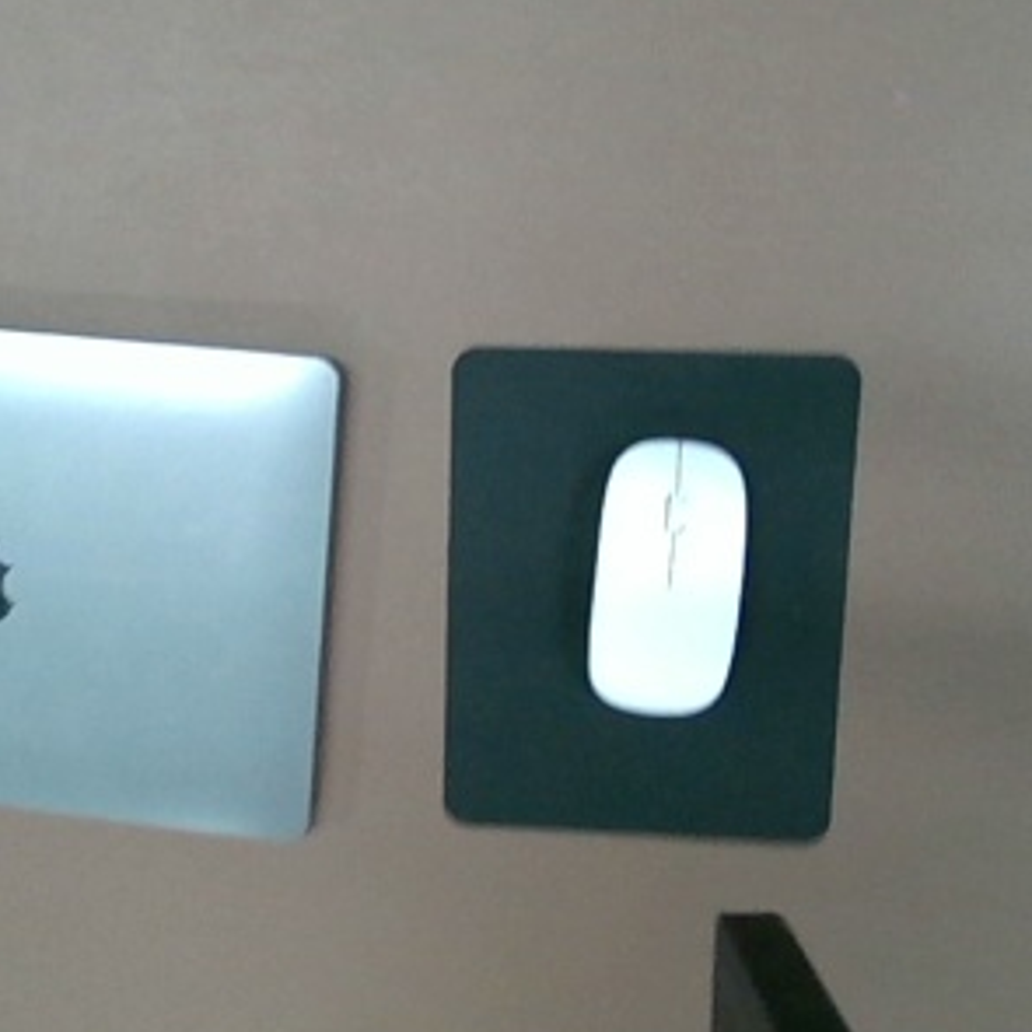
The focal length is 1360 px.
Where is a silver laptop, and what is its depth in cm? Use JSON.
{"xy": [12, 568], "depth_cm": 58.9}
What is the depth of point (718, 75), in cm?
53.4
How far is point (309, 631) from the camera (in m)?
0.578
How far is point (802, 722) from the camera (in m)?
0.571
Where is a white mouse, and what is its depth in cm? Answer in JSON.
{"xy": [673, 522], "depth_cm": 54.3}
